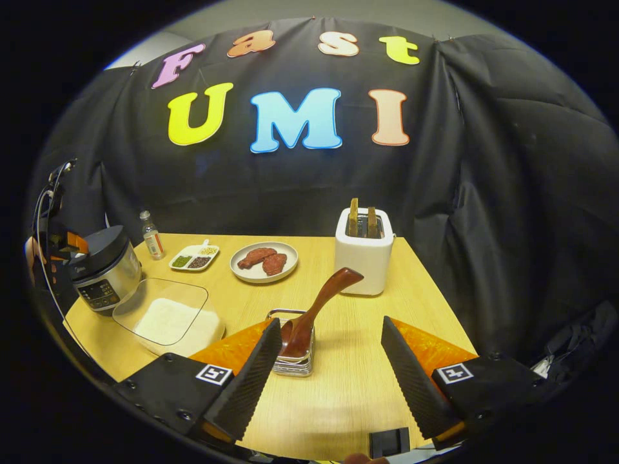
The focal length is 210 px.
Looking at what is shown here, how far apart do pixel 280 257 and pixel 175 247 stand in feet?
1.612

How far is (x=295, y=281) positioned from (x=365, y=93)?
848 mm

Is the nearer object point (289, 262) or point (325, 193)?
point (289, 262)

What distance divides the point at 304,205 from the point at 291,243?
201 mm

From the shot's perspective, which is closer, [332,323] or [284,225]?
[332,323]

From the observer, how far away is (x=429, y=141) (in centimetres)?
71.1

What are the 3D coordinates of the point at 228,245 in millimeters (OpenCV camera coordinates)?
(-304, 55, 738)

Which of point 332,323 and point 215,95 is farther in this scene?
point 215,95

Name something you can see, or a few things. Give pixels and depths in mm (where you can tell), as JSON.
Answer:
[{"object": "cloth wall", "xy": [530, 193]}, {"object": "small clear chopstick holder", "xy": [291, 361]}, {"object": "toaster", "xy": [363, 254], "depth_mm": 410}, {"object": "glossy brown wooden spoon", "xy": [317, 310]}, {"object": "pale wood-grain table", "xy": [362, 386], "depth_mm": 228}, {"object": "clear rectangular dish", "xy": [169, 319]}]

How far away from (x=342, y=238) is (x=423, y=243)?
2.034ft

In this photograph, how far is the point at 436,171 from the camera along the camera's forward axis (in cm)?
75.1

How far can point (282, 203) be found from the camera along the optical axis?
0.827 meters

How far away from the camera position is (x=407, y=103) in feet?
2.183

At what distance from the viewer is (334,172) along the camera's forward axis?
78.7cm

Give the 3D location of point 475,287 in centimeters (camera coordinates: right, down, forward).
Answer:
(66.0, 25.3, 61.2)

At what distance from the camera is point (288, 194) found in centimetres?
81.5

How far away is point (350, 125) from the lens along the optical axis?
0.715 m

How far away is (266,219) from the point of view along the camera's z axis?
84.8 cm
